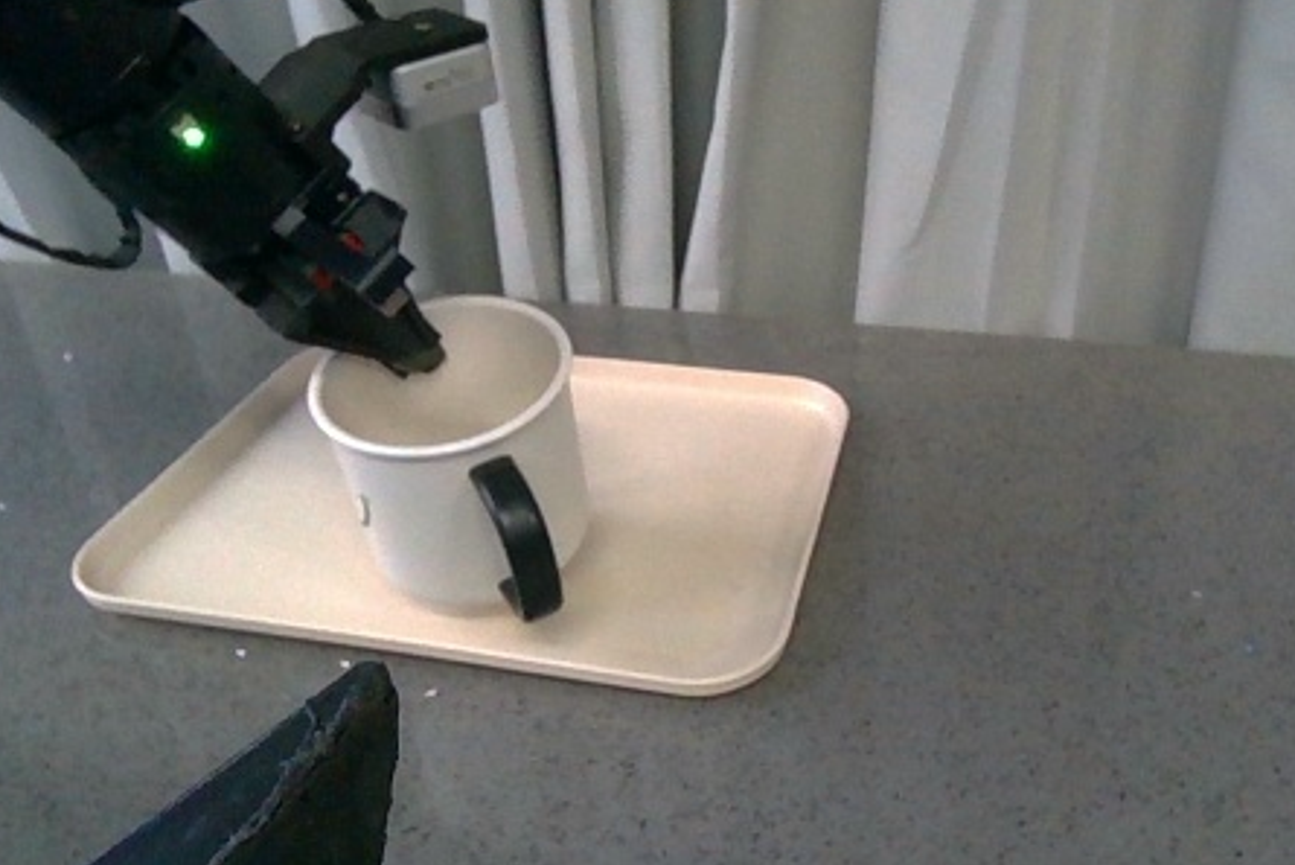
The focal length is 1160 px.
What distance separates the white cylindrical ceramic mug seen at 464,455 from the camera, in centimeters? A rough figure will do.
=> 42 centimeters
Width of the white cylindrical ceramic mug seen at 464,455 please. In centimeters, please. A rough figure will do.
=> 9 centimeters
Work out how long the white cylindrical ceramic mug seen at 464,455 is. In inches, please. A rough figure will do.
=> 5 inches
